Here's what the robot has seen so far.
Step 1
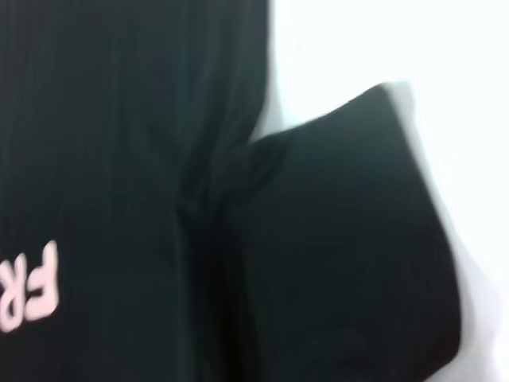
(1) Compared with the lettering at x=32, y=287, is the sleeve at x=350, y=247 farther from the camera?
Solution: No.
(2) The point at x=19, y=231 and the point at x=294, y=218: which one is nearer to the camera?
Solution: The point at x=294, y=218.
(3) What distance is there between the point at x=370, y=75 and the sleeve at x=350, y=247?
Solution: Roughly 8.3 centimeters.
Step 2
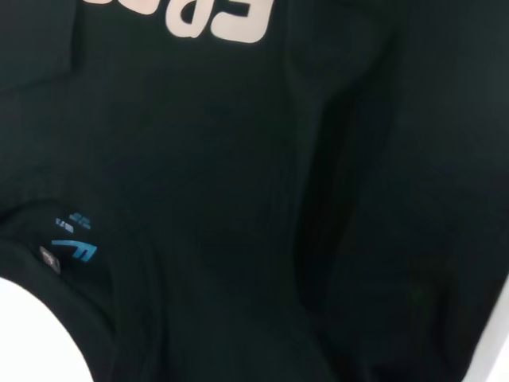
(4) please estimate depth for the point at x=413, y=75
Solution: Roughly 22.0 centimeters.
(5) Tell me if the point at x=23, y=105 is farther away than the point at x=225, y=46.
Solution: Yes.
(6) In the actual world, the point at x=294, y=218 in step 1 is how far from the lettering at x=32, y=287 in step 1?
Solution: Roughly 21.4 centimeters.
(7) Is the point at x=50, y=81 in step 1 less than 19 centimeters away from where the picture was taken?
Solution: No.
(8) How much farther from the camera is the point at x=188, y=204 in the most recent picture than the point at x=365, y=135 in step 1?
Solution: 4.1 centimeters.
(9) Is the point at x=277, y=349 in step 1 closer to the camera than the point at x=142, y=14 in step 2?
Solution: Yes.
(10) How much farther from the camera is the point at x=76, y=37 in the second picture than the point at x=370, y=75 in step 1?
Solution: 9.6 centimeters.
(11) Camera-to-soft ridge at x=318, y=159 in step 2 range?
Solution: Roughly 23.6 centimeters.
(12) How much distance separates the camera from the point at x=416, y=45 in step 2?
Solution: Roughly 22.1 centimeters.
